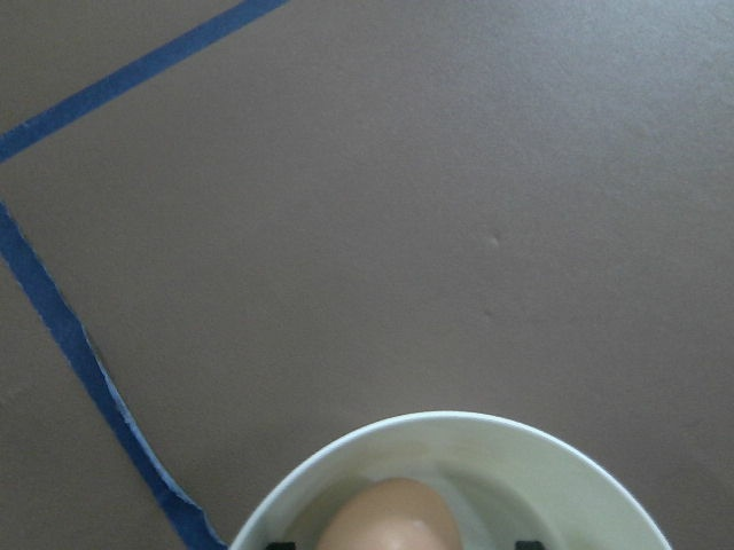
Tell me the distance from the viewpoint to point (119, 50).
Options: 8.3 in | 4.0 in | 1.9 in
8.3 in
Let me know the depth of point (9, 60).
Options: 16.3 in | 8.1 in
8.1 in
Estimate the camera's range to point (234, 521).
Options: 11.7 in | 36.2 in | 20.6 in | 6.7 in
6.7 in
I'm trying to figure out if point (411, 347) or point (541, 109) is closer to the camera. Which?
Options: point (411, 347) | point (541, 109)
point (411, 347)
Depth reading at point (114, 448)?
Options: 11.5 in | 6.8 in | 19.5 in
6.8 in
Depth to point (592, 527), please.
Options: 2.2 in | 6.6 in | 11.3 in | 3.8 in
6.6 in
